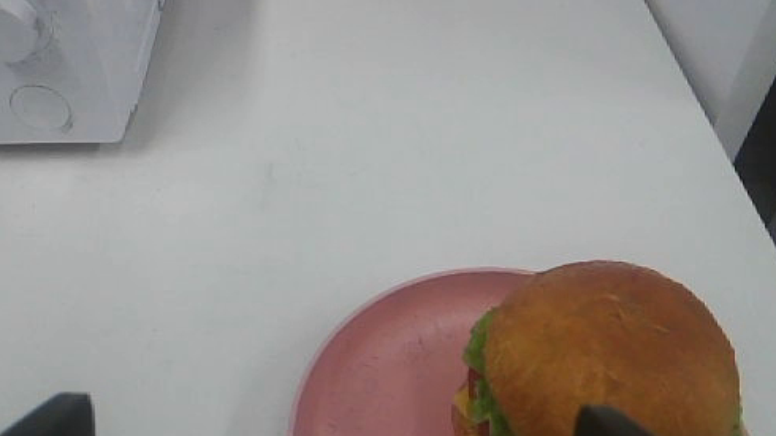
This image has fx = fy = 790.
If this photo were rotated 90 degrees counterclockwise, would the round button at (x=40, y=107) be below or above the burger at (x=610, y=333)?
Below

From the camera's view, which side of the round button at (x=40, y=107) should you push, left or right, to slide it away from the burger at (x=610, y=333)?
Right

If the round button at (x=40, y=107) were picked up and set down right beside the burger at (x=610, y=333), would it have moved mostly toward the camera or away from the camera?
Toward the camera

